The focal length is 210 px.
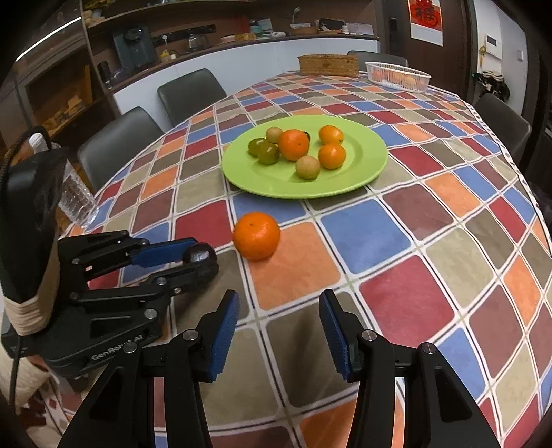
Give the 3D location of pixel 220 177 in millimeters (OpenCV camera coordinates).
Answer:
(-79, -81, 274)

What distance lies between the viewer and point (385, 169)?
0.772 feet

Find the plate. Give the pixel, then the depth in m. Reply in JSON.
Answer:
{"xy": [366, 172], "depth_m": 0.207}

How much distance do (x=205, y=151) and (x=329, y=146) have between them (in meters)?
0.229

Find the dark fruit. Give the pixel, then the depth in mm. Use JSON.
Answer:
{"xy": [199, 254], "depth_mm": 152}

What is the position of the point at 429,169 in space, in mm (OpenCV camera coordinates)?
(205, -93, 227)

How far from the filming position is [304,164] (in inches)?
8.64

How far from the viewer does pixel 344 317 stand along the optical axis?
9.1 centimetres

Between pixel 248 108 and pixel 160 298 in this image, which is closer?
pixel 160 298

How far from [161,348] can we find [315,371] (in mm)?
99

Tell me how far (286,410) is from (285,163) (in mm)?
260

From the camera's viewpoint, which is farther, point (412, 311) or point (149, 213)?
point (149, 213)

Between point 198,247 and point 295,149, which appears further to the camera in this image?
point 295,149

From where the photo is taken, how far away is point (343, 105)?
40.2cm

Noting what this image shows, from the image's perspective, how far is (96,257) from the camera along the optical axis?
112 millimetres

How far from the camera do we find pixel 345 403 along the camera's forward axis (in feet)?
0.336

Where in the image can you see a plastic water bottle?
(74, 198)

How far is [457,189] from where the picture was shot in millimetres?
198

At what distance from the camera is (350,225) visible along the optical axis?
0.190 m

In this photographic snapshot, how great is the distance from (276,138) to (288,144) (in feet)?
0.209
